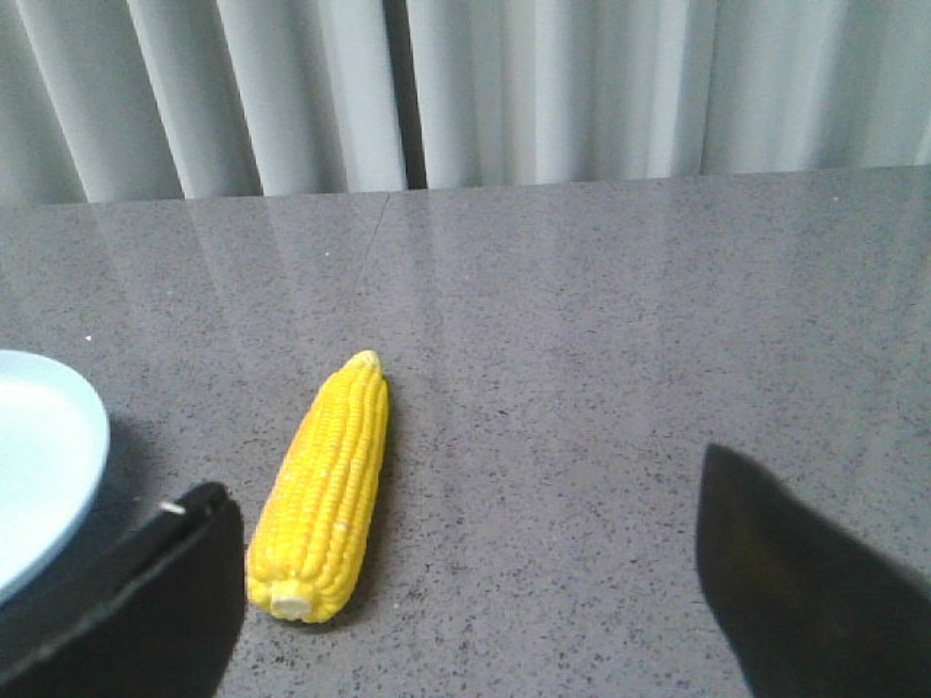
The left/right displacement of the corn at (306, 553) relative to the tool tip is 3 inches left.
To line the gripper up with the plate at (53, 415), it needs to move 10 inches left.
Measured along the approach axis, the fingertips are short of the plate by 12 inches.
The z-distance from the camera to the corn is 12 inches.
